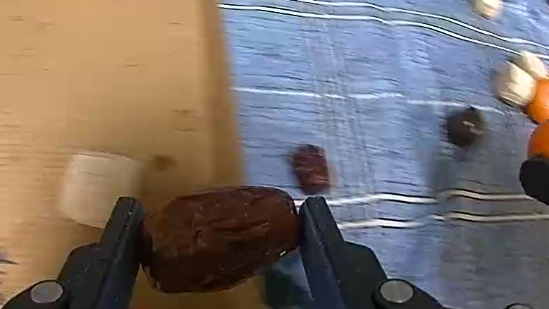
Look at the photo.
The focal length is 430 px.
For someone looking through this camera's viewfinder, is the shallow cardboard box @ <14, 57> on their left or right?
left
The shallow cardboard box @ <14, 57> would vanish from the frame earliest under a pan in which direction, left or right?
right
